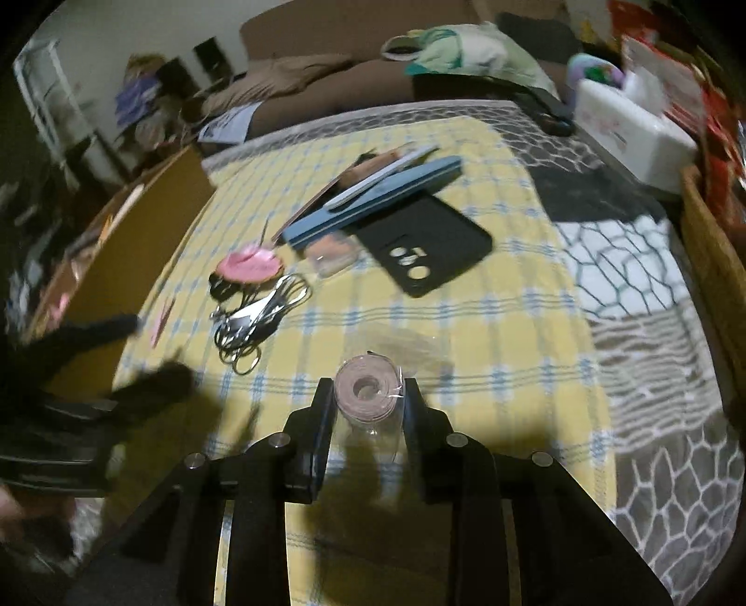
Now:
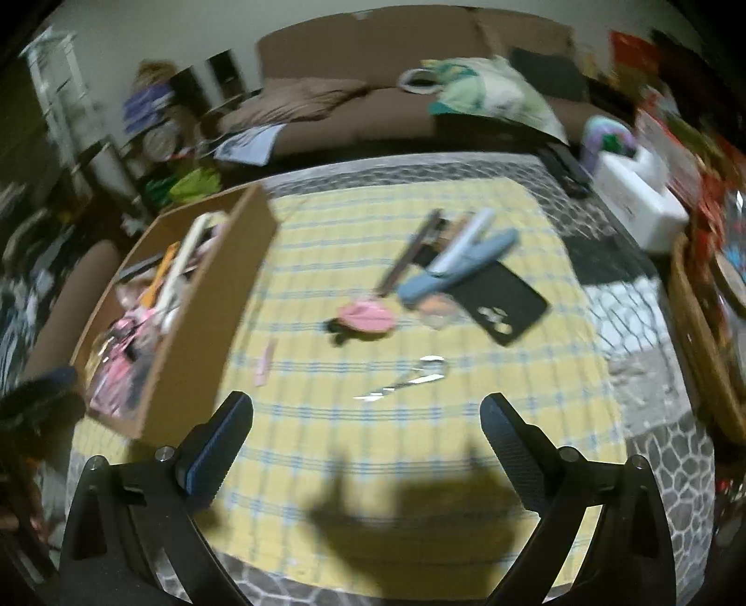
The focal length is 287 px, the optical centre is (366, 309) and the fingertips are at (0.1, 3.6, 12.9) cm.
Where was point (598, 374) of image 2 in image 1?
[575, 344]
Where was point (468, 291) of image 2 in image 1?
[377, 229]
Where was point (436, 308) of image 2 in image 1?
[326, 249]
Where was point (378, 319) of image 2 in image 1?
[260, 268]
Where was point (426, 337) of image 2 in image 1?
[308, 286]
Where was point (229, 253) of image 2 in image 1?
[143, 217]
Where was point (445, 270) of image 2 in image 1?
[344, 202]
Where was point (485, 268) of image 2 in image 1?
[406, 201]
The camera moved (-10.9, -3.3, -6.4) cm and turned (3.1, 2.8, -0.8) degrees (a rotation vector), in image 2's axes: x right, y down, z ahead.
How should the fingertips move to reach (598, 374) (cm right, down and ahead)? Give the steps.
In image 1: (575, 344)
Lens distortion: too large to triangulate
Estimated depth ≈ 20.3 cm
Right of the camera ≈ 22.4 cm
Down from the camera ≈ 6.3 cm
From the fingertips = (right, down, depth) - fingertips = (22.4, 6.3, 20.3) - (0.1, 3.6, 12.9) = (22.3, 2.7, 7.4) cm
Would the fingertips close on that exact spot? no
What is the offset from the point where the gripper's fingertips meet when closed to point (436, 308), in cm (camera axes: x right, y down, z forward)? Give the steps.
In image 1: (326, 249)
Lens distortion: small
Without the rotation = (326, 249) rotated by (-3.1, -2.8, 0.8) degrees = (313, 264)
Shift in x = 313 - 436 = -123 px
Pixels from centre = 313 - 366 = -53 px
Depth = (focal length × move right - pixels from centre × move ahead) / shift = (287 × (-10.9) - (-53) × (-6.4)) / (-123) = (-3128.3 - 339.2) / (-123) = -3467.5 / (-123) = 28.2 cm
Right of the camera = (x - centre x) × depth / focal length = (436 - 366) × 28.2 / 287 = 6.9 cm
Down from the camera = (y - centre y) × depth / focal length = (308 - 309) × 28.2 / 287 = -0.1 cm
From the fingertips = (right, down, depth) - fingertips = (6.9, -0.1, 28.2) - (0.1, 3.6, 12.9) = (6.8, -3.7, 15.3) cm
Would the fingertips close on that exact spot? no
